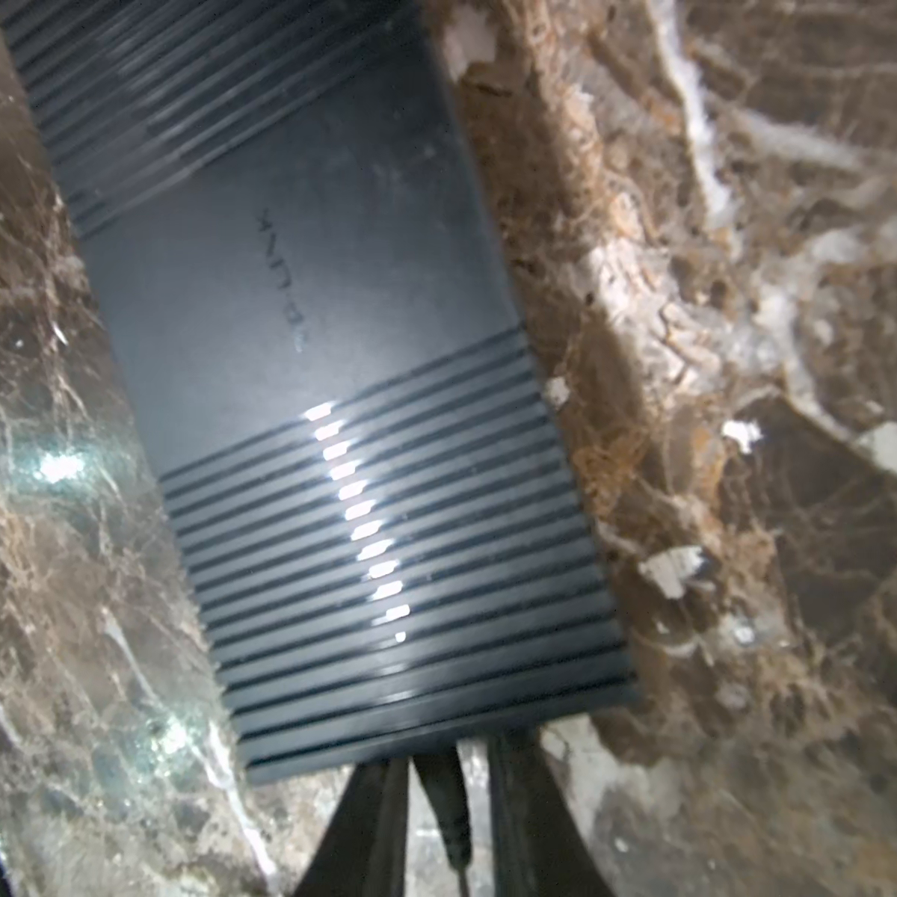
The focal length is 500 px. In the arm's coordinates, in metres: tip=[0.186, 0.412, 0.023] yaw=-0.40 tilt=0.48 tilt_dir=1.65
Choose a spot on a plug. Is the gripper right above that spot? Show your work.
Plug: at (444, 808)
Going straight down, the gripper lands at: (445, 731)
Error right in the image: about 0.003 m
Error up in the image: about -0.006 m
Image right, in the arm's axes = (cos(yaw), sin(yaw)) = (cos(-0.40), sin(-0.40)) = (0.921, -0.389)
Image up, in the arm's axes = (-sin(yaw), cos(yaw)) = (0.389, 0.921)
Move = error right * image right + error up * image up = 0.003 * (0.921, -0.389) + (-0.006) * (0.389, 0.921) = (0.000, -0.007) m
Goal = tip + move = (0.186, 0.412) + (0.000, -0.007) = (0.186, 0.405) m
Distance to move = sqrt(0.000^2 + (-0.007)^2) = 0.007 m
Lined up (within 0.02 m)? 0.007 < 0.02, so yes
